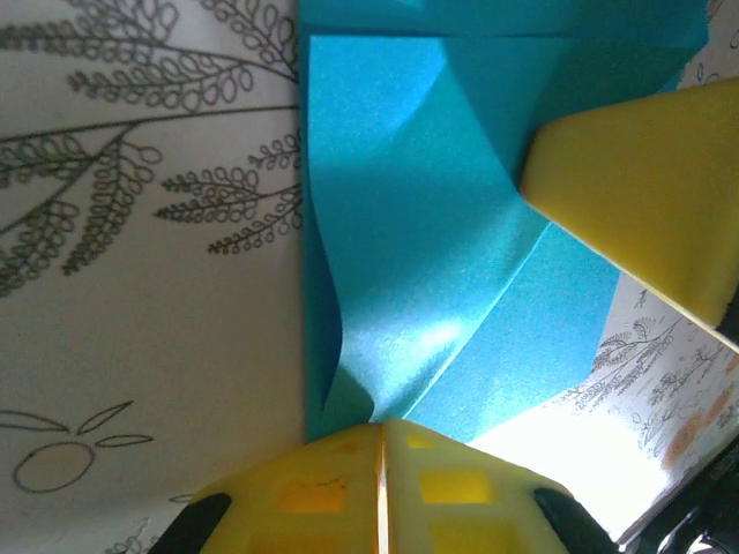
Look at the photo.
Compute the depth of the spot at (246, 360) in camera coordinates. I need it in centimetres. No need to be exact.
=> 7 cm.
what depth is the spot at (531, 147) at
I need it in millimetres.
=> 85 mm.
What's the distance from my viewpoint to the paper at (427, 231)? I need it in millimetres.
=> 79 mm.
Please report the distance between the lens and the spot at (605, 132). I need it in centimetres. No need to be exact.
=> 7 cm.
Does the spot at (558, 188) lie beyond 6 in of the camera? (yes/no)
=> No.
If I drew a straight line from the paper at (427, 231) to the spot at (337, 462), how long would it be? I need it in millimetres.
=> 42 mm.
